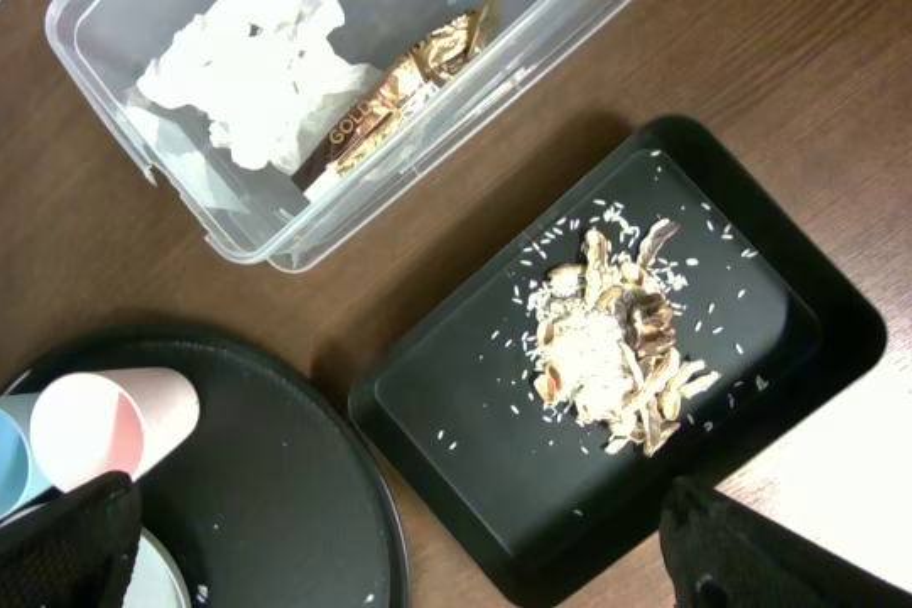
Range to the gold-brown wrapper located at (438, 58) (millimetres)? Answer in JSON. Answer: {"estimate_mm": 337}
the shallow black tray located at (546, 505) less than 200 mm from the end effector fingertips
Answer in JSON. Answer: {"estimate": false}
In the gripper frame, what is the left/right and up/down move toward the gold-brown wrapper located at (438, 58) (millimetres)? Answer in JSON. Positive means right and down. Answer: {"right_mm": 23, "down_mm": -68}
